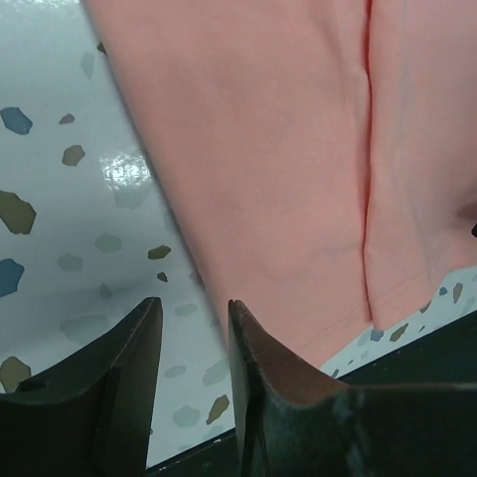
**Along the line the hand is pointing, how far ahead of the fingertips does the cloth seen at [309, 128] lie, in centimeters? Format: JSON**
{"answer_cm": 7.8}

**Sideways, where's the cloth seen at [309, 128] compared to the fingertips, in centimeters? Format: JSON Use signs: + is right.**
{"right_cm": 5.3}

